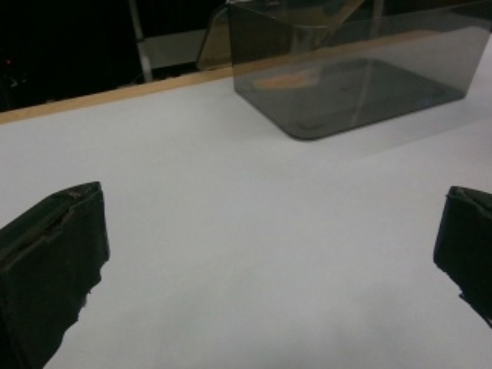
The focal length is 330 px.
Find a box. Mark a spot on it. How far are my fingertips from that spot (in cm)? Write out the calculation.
Where the fingertips would meet: at (270, 204), depth ≈ 11.2 cm
Box: at (349, 63), depth ≈ 27.2 cm
Forward = object depth - fingertip depth = 27.2 - 11.2 = 16.0 cm
Right of the fingertips ≈ 8.1 cm
Down from the fingertips ≈ -10.5 cm
Straight-line distance = sqrt(forward^2 + right^2 + down^2) = sqrt(16.0^2 + 8.1^2 + (-10.5)^2) = 20.8 cm
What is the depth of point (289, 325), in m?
0.165
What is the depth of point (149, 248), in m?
0.210
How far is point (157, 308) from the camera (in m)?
0.175
